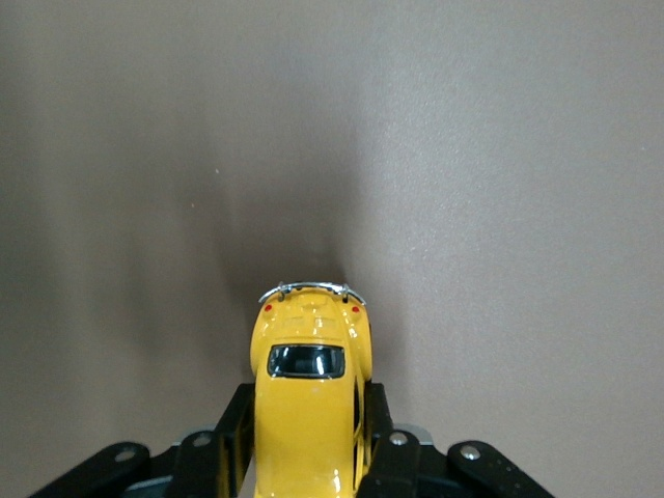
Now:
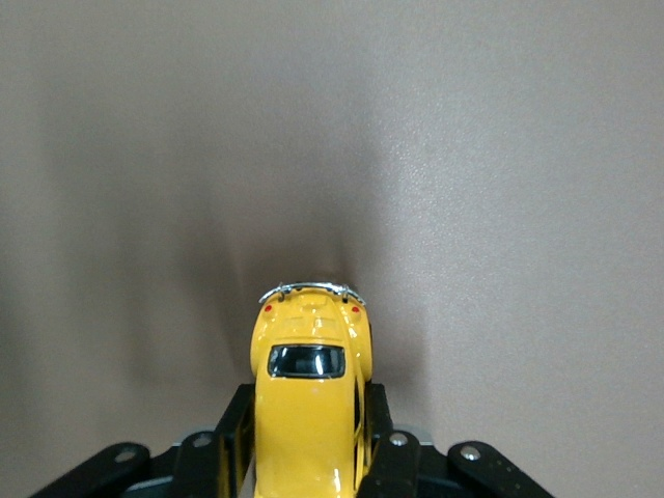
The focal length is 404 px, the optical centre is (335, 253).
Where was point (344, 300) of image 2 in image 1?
moved
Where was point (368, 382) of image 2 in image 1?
on the gripper
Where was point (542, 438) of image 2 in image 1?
[550, 91]
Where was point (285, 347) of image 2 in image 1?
moved
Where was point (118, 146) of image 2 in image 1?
out of view
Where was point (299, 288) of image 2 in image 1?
moved
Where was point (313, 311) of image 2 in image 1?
moved
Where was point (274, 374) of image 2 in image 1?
moved
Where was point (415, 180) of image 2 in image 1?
out of view
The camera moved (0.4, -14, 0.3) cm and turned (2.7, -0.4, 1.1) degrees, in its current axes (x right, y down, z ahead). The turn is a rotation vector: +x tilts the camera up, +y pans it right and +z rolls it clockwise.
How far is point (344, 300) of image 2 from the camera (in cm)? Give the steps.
Same point in image 1: it moved, so can't triangulate
Estimated depth ≈ 14.9 cm
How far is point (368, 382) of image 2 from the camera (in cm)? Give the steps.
Same point in image 1: it moves with the camera, so can't triangulate
Estimated depth ≈ 14.9 cm
